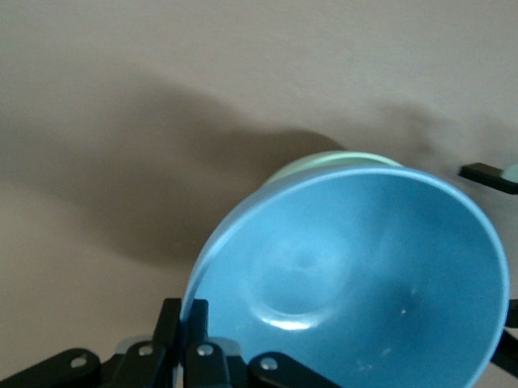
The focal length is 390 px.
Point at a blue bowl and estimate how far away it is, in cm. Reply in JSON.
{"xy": [365, 272], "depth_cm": 18.8}
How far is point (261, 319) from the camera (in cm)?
19.4
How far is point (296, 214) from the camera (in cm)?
17.6
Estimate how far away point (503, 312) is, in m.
0.14
